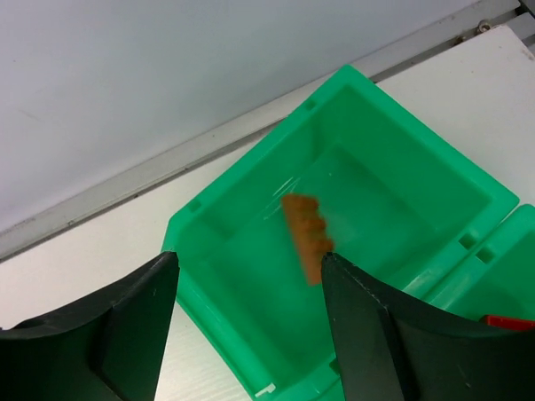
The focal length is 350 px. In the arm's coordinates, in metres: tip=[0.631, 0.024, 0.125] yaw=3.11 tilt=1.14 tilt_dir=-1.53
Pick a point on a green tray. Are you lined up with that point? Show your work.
Green tray: pixel (407, 206)
Going straight down, the gripper lands at: (274, 281)
Error right in the image ≈ 0.098 m
Error up in the image ≈ 0.052 m
Image right, in the arm's axes = (cos(yaw), sin(yaw)) = (cos(3.11), sin(3.11)) = (-1.000, 0.032)
Image up, in the arm's axes = (-sin(yaw), cos(yaw)) = (-0.032, -1.000)
Move = error right × image right + error up × image up = 0.098 × (-1.000, 0.032) + 0.052 × (-0.032, -1.000) = (-0.100, -0.049) m
Target = tip + move = (0.631, 0.024) + (-0.100, -0.049) = (0.531, -0.025) m
Distance to move = √((-0.100)² + (-0.049)²) = 0.111 m
Lined up (within 0.02 m)? 0.111 ≥ 0.02, so no
